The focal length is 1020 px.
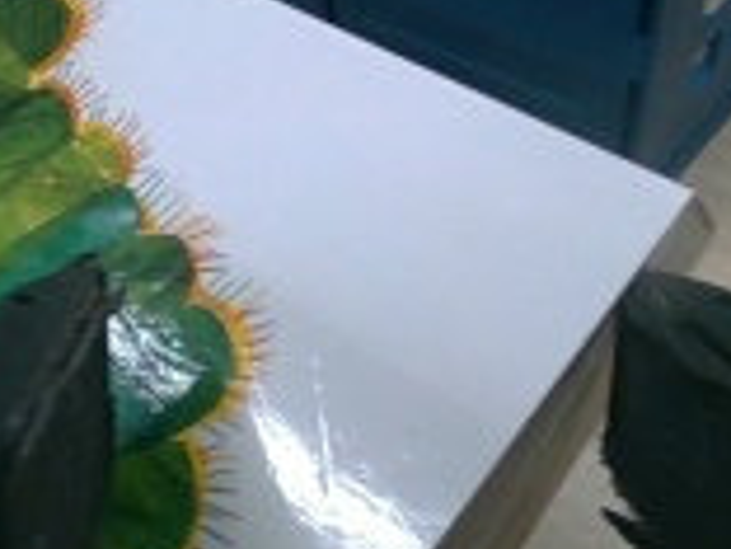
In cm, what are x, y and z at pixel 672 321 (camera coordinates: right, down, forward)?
(2.6, 0.4, 9.0)

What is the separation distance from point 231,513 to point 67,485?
0.060 feet

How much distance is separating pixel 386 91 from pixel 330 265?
0.03 m

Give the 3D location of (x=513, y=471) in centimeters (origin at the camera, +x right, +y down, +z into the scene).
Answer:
(1.3, 1.8, 9.6)

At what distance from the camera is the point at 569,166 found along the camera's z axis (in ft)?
0.34

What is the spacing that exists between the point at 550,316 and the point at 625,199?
1.5 centimetres

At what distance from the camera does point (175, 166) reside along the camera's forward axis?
0.386 feet

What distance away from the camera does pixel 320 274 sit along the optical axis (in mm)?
103

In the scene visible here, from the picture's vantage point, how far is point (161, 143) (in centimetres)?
12.1

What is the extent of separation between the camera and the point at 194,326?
0.341 ft

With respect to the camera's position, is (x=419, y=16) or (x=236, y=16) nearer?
(x=236, y=16)

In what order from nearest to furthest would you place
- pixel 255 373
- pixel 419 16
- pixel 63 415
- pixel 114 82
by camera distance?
1. pixel 63 415
2. pixel 255 373
3. pixel 114 82
4. pixel 419 16

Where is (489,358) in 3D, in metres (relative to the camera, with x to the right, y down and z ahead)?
(0.011, 0.008, 0.096)

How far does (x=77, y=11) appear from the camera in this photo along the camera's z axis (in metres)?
0.14

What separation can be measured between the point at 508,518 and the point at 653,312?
2.5 centimetres

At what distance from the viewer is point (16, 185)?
13.0cm

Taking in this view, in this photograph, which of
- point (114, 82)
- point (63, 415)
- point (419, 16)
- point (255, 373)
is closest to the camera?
point (63, 415)

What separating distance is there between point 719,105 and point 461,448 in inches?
7.38

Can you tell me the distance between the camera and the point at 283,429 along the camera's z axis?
0.314 feet

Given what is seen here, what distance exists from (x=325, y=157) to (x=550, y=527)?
0.373ft

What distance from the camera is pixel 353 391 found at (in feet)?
0.32

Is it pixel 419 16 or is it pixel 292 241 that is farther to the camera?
pixel 419 16

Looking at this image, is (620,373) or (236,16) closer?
(620,373)
